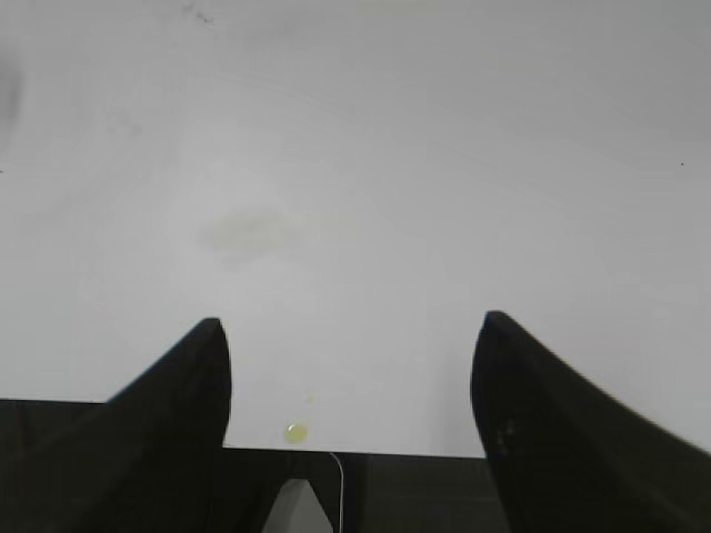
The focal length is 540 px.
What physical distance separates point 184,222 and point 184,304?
55mm

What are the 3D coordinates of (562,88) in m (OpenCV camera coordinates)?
(0.137, -0.106, 0.368)

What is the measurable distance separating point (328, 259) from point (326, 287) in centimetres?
1.9

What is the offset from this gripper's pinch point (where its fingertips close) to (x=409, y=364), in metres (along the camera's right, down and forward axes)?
(0.035, 0.052, 0.234)

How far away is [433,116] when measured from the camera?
0.37 metres

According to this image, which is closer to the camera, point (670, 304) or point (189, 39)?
point (670, 304)

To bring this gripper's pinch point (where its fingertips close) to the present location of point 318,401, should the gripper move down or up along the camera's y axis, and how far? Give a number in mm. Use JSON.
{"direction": "down", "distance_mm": 75}

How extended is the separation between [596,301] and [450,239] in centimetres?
10.1

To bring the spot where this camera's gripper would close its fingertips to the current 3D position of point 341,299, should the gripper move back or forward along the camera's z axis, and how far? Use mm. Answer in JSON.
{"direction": "forward", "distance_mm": 240}

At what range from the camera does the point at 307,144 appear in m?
0.37

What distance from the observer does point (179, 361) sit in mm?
96

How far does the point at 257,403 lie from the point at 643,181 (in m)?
0.29

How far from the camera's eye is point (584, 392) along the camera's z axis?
88 millimetres

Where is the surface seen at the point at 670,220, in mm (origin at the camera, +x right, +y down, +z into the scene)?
(203, -17, 357)

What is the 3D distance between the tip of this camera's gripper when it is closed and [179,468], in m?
0.04

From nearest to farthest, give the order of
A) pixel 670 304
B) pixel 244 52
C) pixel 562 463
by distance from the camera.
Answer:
pixel 562 463 < pixel 670 304 < pixel 244 52

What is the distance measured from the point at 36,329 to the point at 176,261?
103 millimetres

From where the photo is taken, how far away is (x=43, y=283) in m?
0.37

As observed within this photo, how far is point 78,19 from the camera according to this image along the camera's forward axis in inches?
15.25

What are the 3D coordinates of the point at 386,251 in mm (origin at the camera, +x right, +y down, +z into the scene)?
(19, 3, 363)

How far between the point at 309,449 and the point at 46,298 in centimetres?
20.3

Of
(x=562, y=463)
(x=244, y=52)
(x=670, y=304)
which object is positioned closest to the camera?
(x=562, y=463)

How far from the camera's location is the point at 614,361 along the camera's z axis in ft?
1.15

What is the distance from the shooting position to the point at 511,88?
0.37 meters

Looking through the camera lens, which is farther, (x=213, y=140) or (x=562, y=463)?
(x=213, y=140)

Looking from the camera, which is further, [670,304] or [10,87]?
[10,87]

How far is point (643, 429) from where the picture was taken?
7.7 cm
